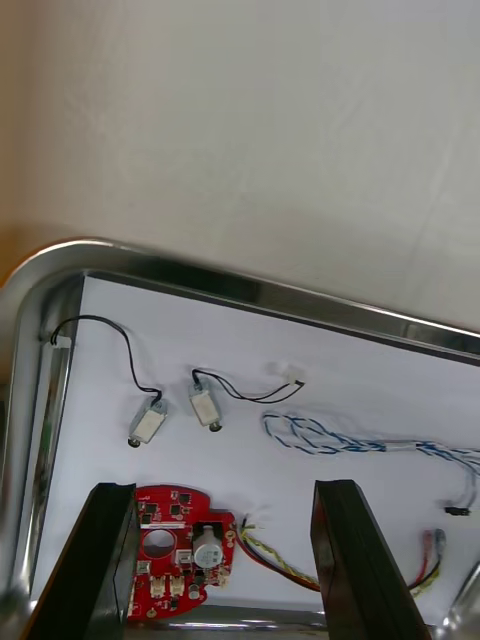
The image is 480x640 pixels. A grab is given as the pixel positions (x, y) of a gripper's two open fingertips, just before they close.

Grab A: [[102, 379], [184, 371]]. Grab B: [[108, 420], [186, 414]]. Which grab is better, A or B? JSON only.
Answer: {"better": "B", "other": "slips"}

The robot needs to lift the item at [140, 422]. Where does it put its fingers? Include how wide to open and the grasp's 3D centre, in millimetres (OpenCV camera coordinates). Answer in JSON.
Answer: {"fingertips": [[110, 410], [186, 419]], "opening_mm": 39, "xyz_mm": [-42, 53, 201]}

